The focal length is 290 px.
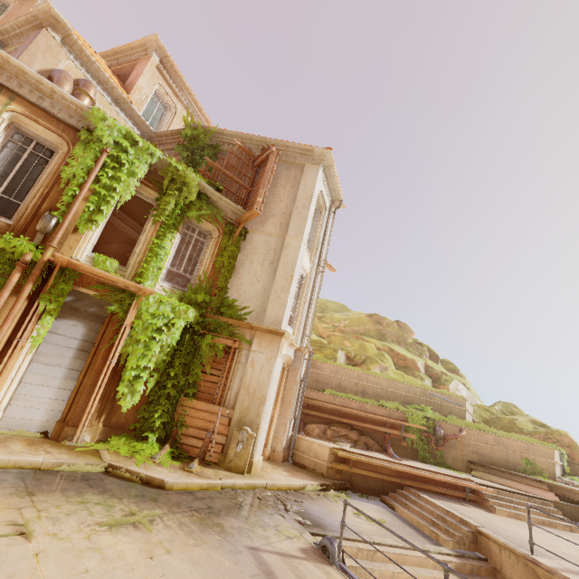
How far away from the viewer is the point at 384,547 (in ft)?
21.9

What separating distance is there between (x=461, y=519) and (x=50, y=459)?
10.6 metres

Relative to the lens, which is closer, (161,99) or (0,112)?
(0,112)

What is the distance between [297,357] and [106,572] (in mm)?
9239

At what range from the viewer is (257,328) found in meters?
10.3

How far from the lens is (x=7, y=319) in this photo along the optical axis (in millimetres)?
6934

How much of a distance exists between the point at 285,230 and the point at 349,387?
29.5 ft

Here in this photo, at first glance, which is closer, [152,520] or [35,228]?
[152,520]

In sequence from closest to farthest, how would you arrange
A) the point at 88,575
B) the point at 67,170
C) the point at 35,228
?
the point at 88,575
the point at 35,228
the point at 67,170

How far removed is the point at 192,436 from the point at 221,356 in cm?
269

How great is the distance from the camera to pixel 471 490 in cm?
1088

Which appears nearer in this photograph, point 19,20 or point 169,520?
point 169,520

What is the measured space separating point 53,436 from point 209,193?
891 cm

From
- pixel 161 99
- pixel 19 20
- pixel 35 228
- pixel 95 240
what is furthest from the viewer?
pixel 161 99

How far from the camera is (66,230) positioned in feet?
26.6

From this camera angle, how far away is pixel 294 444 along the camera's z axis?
11641 mm

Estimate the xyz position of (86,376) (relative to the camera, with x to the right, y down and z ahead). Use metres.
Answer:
(-5.83, 2.50, 8.30)

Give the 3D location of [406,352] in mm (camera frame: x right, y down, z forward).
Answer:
(10667, 5725, 26359)

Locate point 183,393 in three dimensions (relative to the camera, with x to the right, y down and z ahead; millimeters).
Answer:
(-3551, 3461, 9672)

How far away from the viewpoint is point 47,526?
14.4 feet

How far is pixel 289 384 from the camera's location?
1219 cm

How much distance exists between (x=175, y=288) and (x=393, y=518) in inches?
400

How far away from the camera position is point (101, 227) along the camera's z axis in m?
9.19
